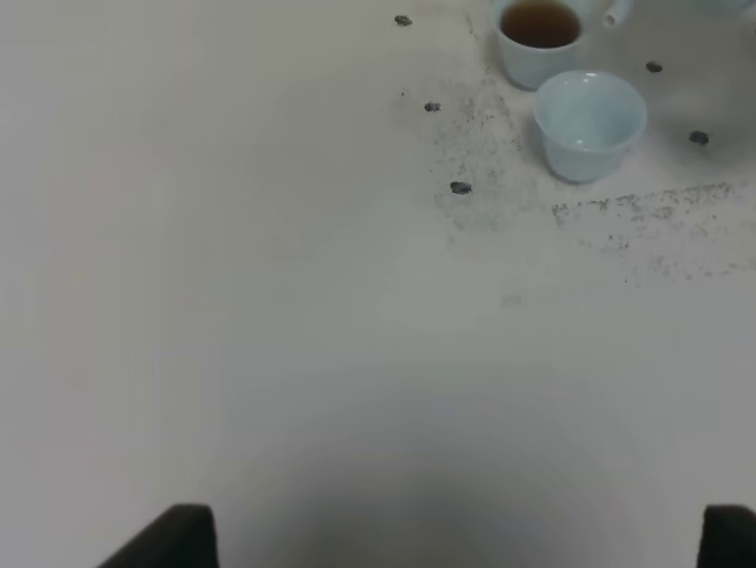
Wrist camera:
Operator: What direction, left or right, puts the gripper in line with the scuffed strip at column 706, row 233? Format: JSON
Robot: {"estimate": "right"}
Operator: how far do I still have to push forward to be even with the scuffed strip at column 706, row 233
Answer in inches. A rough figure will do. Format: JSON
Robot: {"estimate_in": 11}
